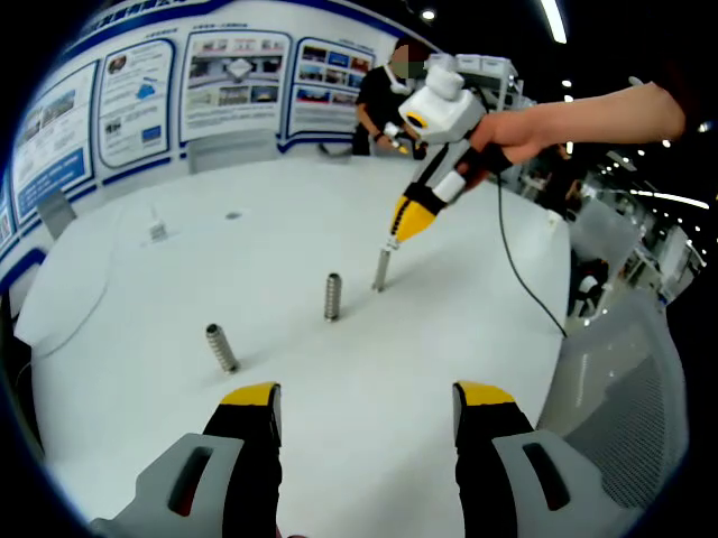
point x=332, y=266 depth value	342 millimeters
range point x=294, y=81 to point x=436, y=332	2398 millimeters
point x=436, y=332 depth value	264 millimeters
